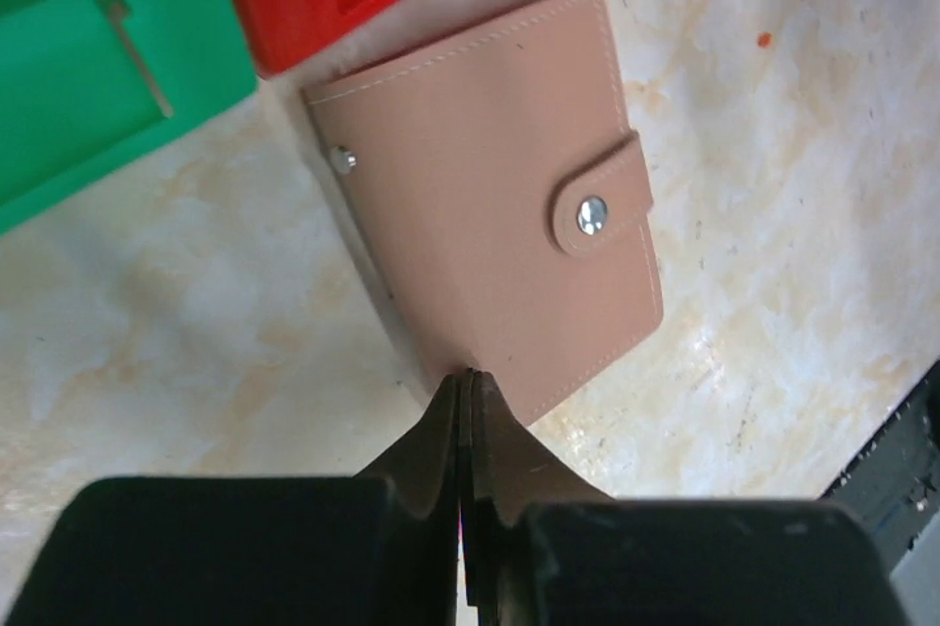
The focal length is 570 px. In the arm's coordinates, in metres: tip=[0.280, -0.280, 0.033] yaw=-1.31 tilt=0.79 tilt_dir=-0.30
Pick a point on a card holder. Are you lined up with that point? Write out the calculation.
Card holder: at (495, 223)
Spot straight below the gripper: (439, 366)
Gap right in the image ≈ 0.006 m
Gap up in the image ≈ 0.042 m
Image right, in the arm's axes = (cos(yaw), sin(yaw)) = (cos(-1.31), sin(-1.31)) = (0.258, -0.966)
Image up, in the arm's axes = (-sin(yaw), cos(yaw)) = (0.966, 0.258)
Move = gap right · image right + gap up · image up = 0.006 · (0.258, -0.966) + 0.042 · (0.966, 0.258) = (0.042, 0.005) m
Target = tip + move = (0.280, -0.280) + (0.042, 0.005) = (0.322, -0.275) m
Length of the move = √(0.042² + 0.005²) = 0.042 m
Lined up (within 0.02 m)? 0.042 ≥ 0.02, so no
